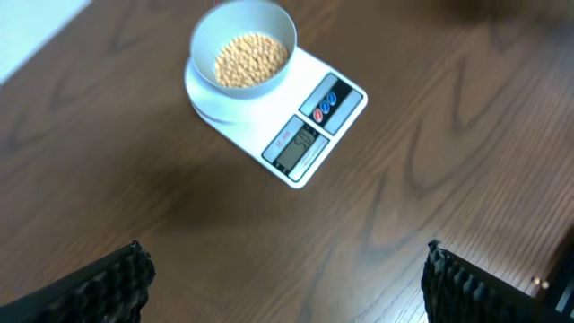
required TCP move to reach the bowl at pixel (205, 40) - Left: 99 millimetres; up: 50 millimetres; forward: 302 millimetres
the scale at pixel (300, 143) approach depth from the jaw tips - 256 millimetres
lateral correction for the scale at pixel (300, 143) - Right
